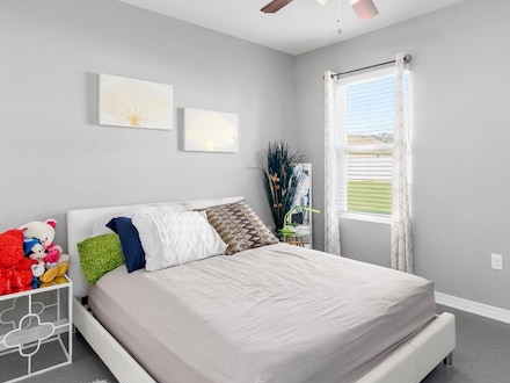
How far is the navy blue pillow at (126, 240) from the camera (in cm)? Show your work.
Edge pixels: (116, 217), (141, 269)
Physical size ≈ 40.4 cm
Size in the image = √((141 - 116)² + (269 - 217)²) = 58 px
Focal length ≈ 360 px
Distance = focal length × physical size / size in the image = 360 × 40.4 / 58 = 250.8 cm
